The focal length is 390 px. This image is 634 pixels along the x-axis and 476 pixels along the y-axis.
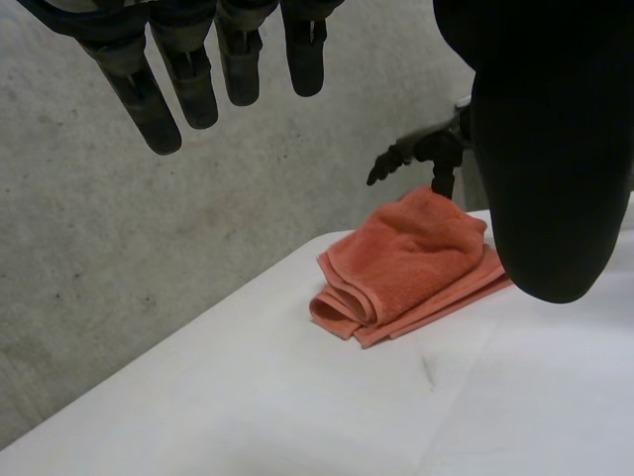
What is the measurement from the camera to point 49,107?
1.941 feet

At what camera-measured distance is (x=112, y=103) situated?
0.657 metres

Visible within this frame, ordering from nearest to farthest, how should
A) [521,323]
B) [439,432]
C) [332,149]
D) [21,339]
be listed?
[439,432] → [521,323] → [21,339] → [332,149]

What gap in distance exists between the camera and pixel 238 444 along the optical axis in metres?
0.349

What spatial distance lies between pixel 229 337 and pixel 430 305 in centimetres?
30.1

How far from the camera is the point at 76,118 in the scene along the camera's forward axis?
24.32 inches

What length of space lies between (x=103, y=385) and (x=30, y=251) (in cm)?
22.9

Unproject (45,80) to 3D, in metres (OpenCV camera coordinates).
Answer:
(-0.418, -0.246, 0.591)

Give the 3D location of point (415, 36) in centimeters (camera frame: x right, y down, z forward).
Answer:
(35.6, -74.9, 141.0)

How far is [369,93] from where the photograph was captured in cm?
118.6

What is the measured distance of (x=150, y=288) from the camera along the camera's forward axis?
2.231ft

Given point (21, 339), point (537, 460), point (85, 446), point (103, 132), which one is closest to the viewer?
point (537, 460)

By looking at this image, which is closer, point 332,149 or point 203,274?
point 203,274

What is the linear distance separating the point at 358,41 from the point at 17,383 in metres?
1.151

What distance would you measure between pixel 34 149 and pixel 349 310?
0.522 metres

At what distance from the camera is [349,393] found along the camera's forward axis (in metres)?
0.360

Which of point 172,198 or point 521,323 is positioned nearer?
point 521,323

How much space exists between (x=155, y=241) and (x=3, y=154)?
246 mm

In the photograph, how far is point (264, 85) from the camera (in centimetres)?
89.7

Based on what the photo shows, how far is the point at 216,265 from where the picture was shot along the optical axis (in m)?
0.776

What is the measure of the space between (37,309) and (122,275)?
0.416 feet

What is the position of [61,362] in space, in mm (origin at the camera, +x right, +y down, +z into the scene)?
(-386, 182, 580)

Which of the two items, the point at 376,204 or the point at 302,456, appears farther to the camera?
the point at 376,204
